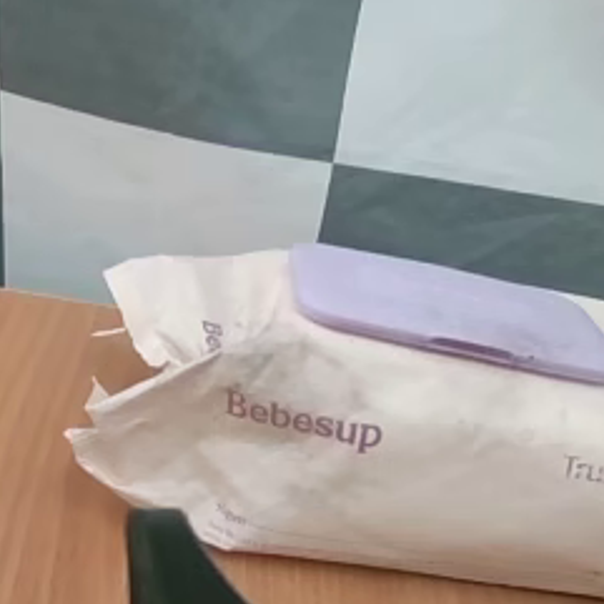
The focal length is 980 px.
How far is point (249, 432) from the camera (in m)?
0.307
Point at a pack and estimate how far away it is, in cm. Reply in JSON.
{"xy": [432, 447], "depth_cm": 29.4}
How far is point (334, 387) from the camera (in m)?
0.298
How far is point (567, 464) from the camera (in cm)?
29.1
